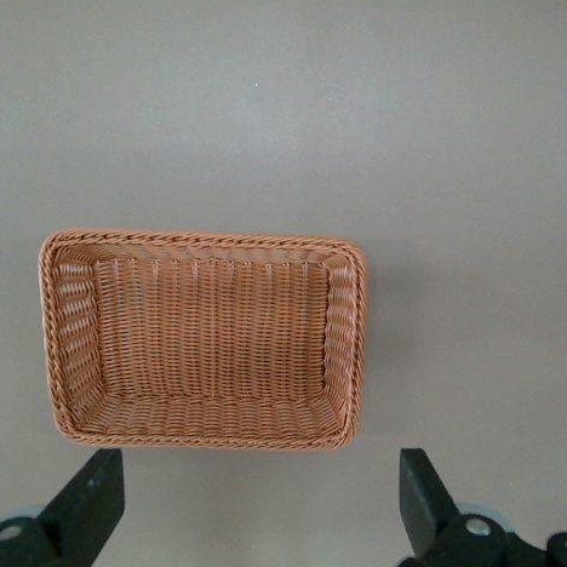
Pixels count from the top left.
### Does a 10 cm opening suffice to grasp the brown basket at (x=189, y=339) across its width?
no

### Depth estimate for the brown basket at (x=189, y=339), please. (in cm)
56.3 cm

